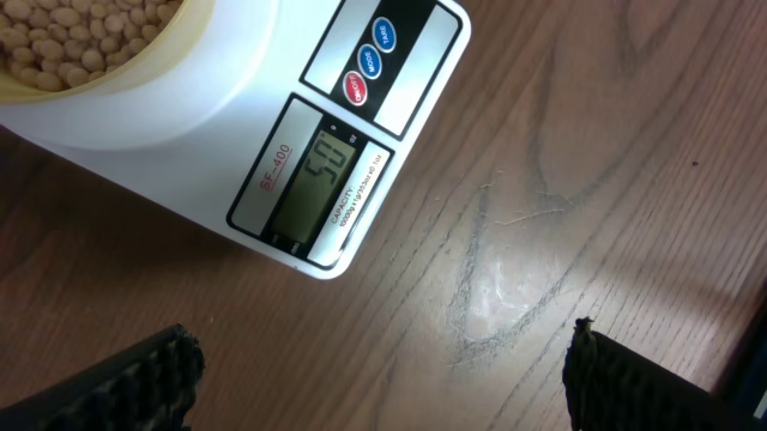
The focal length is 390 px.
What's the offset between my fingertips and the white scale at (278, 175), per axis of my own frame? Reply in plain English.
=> Shift 5 centimeters to the left, 1 centimeter up and 10 centimeters forward.
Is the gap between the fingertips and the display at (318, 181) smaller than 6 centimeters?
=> no
